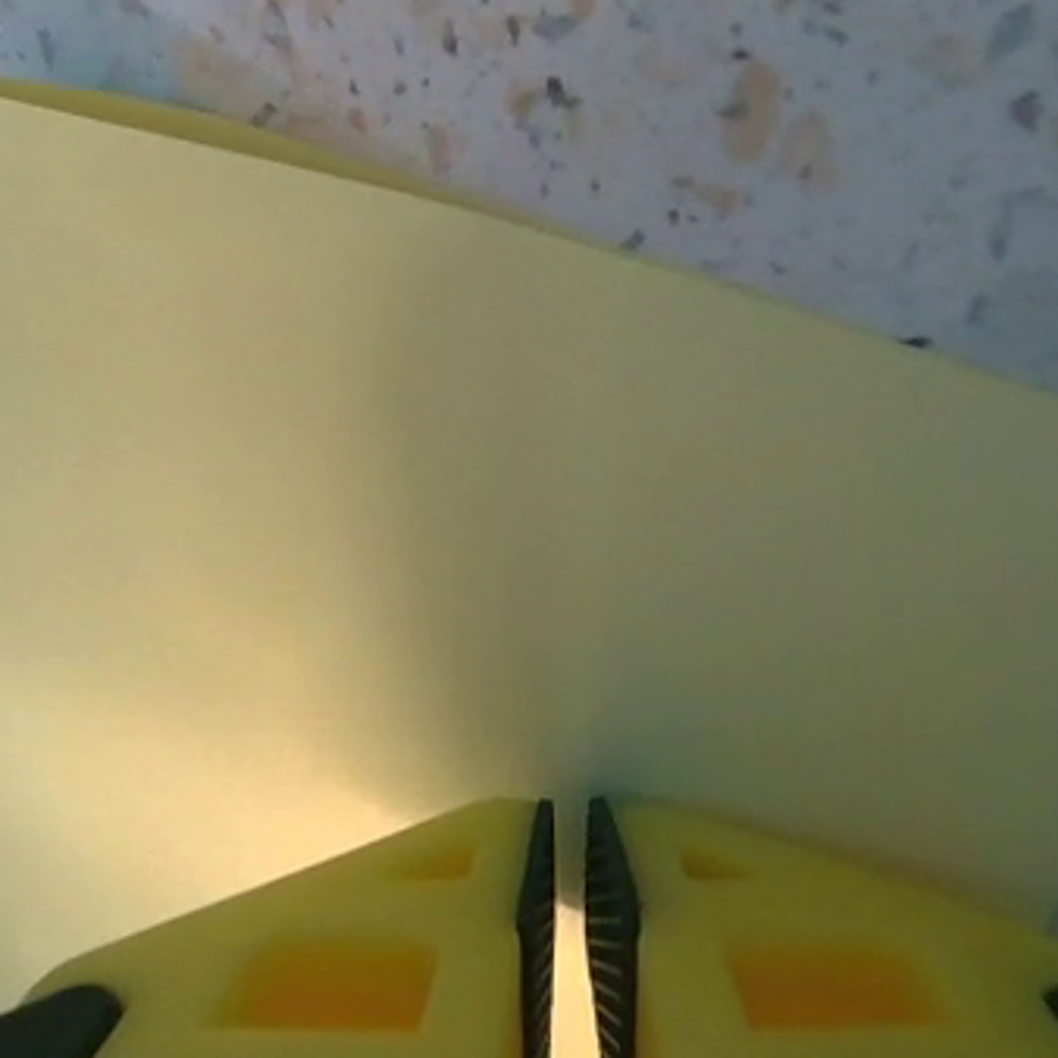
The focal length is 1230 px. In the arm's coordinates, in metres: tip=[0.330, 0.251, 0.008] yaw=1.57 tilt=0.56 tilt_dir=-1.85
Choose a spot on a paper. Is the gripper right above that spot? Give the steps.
Paper: at (377, 502)
Spot straight below the gripper: (576, 859)
Gap right in the image ~ -0.015 m
Gap up in the image ~ 0.027 m
Image right, in the arm's axes = (cos(yaw), sin(yaw)) = (cos(1.57), sin(1.57)) = (0.001, 1.000)
Image up, in the arm's axes = (-sin(yaw), cos(yaw)) = (-1.000, 0.001)
Move = gap right * image right + gap up * image up = -0.015 * (0.001, 1.000) + 0.027 * (-1.000, 0.001) = (-0.027, -0.015) m
New position = tip + move = (0.330, 0.251) + (-0.027, -0.015) = (0.303, 0.236) m
Length of the move = sqrt((-0.027)**2 + (-0.015)**2) = 0.031 m
Lined up (within 0.02 m)? 0.031 >= 0.02, so no
